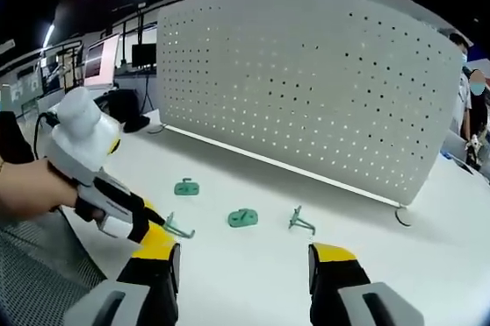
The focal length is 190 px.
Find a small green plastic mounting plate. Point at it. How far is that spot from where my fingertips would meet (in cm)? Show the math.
Where the fingertips would meet: at (256, 234), depth: about 12.8 cm
Small green plastic mounting plate: at (242, 218), depth: about 26.7 cm
Forward = object depth - fingertip depth = 26.7 - 12.8 = 13.9 cm
Right of the fingertips: about -0.9 cm
Down from the fingertips: about 3.4 cm
Total distance = sqrt(forward^2 + right^2 + down^2) = sqrt(13.9^2 + (-0.9)^2 + 3.4^2) = 14.3 cm
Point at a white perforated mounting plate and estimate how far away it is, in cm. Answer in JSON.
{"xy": [330, 85], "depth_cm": 27.7}
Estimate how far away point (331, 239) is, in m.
0.242
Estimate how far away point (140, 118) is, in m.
0.567
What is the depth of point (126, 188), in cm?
21.4
